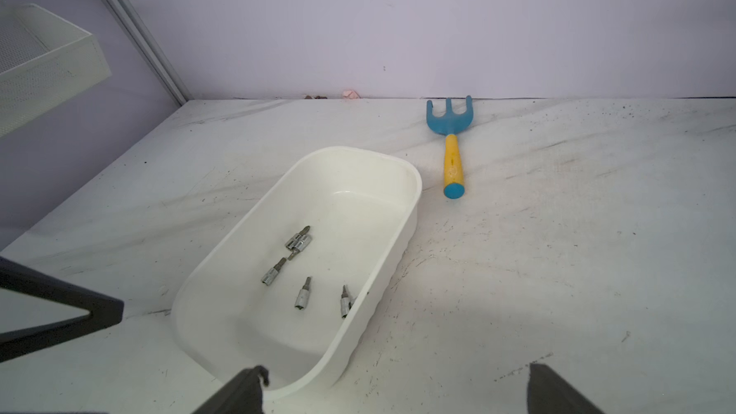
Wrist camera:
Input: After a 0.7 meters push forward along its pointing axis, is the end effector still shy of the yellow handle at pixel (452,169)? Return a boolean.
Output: False
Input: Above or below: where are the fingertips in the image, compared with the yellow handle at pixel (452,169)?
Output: Below.
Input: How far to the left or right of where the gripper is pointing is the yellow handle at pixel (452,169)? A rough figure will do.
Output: Right 0.07 meters.
